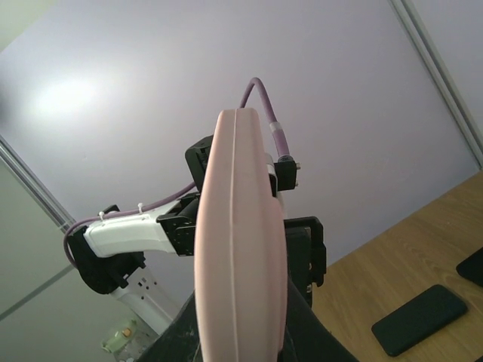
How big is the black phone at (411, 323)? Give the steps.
True size ≈ 14.8 cm
Endpoints: (380, 344), (455, 295)
Size in the image = √((455 - 380)² + (344 - 295)²) = 90 px
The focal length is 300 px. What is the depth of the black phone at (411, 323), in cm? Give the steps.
Distance from the camera = focal length · true size / size in the image = 300 · 14.8 / 90 = 49.3 cm
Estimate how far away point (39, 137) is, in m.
0.783
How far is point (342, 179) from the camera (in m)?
0.794
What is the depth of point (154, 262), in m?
0.863
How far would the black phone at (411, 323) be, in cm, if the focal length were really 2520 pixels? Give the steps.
Distance from the camera = focal length · true size / size in the image = 2520 · 14.8 / 90 = 414.4 cm
